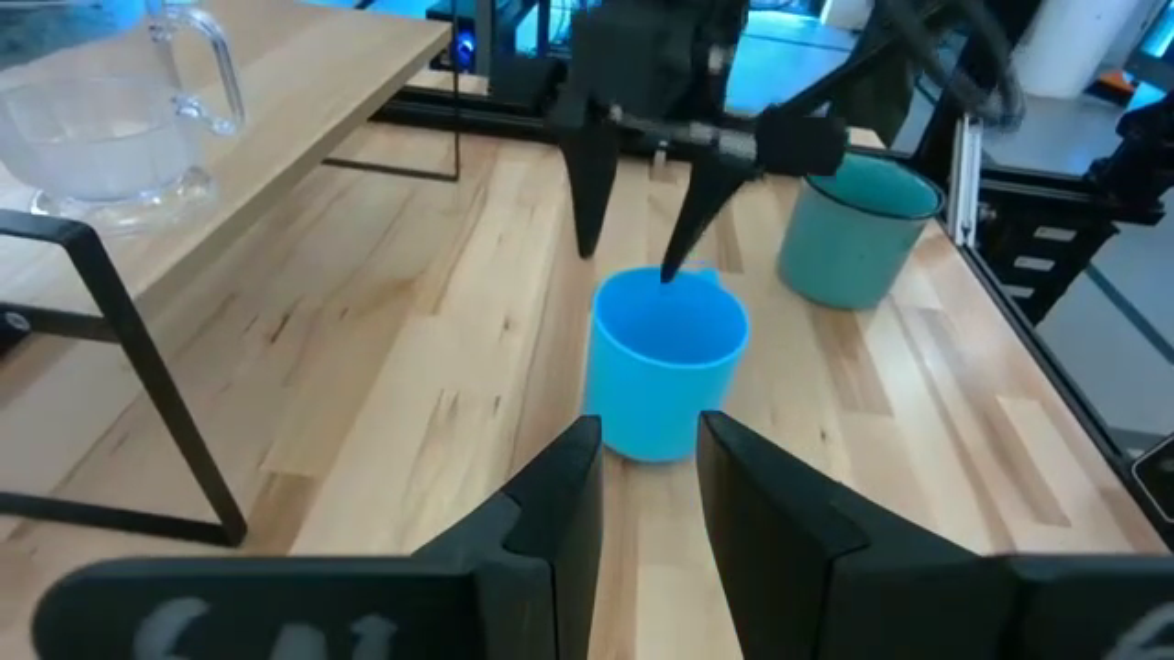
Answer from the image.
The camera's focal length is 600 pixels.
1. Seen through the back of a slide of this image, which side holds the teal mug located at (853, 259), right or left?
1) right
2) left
2
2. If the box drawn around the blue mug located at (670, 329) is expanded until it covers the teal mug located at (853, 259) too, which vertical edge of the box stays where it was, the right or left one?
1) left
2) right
1
